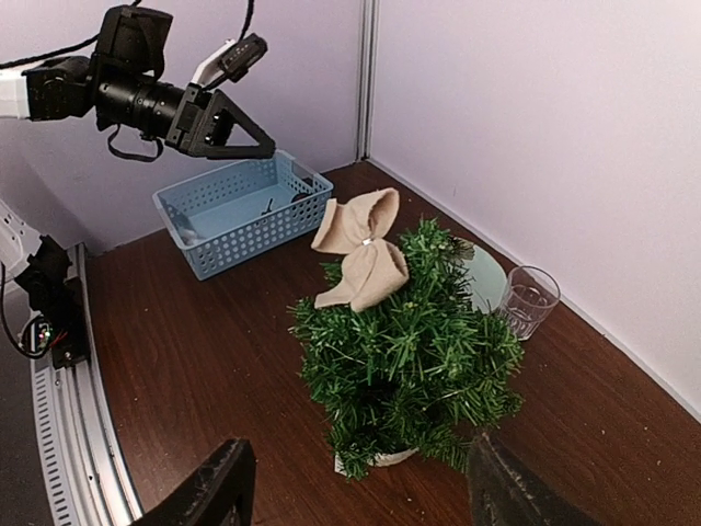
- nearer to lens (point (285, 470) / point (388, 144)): point (285, 470)
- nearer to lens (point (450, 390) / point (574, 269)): point (450, 390)
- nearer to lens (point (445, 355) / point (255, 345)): point (445, 355)
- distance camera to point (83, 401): 397 mm
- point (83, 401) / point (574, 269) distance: 809 mm
